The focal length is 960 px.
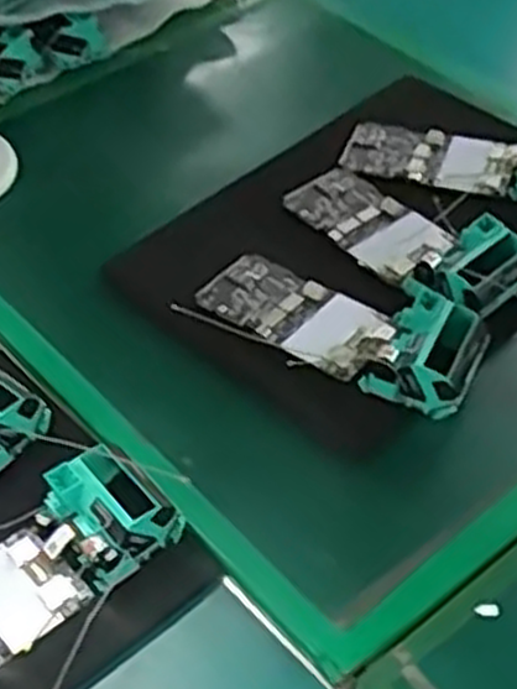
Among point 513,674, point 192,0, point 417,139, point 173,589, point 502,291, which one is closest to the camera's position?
point 513,674

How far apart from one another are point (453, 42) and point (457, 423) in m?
0.592

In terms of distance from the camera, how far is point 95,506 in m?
0.536

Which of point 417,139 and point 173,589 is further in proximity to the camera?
point 417,139

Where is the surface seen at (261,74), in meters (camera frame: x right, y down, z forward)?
(0.003, -0.249, 0.949)

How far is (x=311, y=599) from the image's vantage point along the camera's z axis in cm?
51.8

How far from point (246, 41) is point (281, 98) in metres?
0.061

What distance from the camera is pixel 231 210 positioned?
28.44 inches

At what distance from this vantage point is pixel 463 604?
515 mm

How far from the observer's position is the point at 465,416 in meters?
0.605

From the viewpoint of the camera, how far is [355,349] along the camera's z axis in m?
0.625

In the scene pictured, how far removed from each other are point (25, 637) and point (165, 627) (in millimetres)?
77

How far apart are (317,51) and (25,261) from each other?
367 millimetres

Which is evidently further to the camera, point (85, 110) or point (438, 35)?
point (438, 35)

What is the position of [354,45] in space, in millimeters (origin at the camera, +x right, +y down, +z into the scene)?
(93, -283, 976)

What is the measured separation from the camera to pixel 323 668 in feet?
1.624

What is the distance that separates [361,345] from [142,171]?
0.881ft

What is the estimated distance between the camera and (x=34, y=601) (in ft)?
1.719

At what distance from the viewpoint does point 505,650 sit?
494 mm

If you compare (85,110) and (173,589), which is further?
(85,110)

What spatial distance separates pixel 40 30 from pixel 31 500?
42.7 centimetres

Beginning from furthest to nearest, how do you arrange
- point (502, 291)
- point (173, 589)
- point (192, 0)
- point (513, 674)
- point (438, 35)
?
point (438, 35) → point (192, 0) → point (502, 291) → point (173, 589) → point (513, 674)

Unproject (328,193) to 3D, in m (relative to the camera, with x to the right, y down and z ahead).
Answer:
(0.052, -0.109, 0.733)
